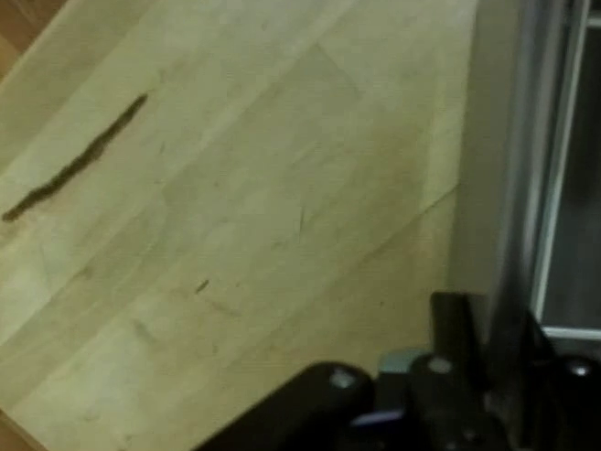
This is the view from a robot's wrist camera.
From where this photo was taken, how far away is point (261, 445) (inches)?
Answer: That's 4.0 in.
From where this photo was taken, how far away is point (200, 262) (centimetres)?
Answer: It's about 26.6 cm away.
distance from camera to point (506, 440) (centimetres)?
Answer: 9.5 cm.
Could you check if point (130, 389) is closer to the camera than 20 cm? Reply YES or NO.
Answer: NO
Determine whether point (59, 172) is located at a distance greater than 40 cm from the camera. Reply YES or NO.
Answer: NO
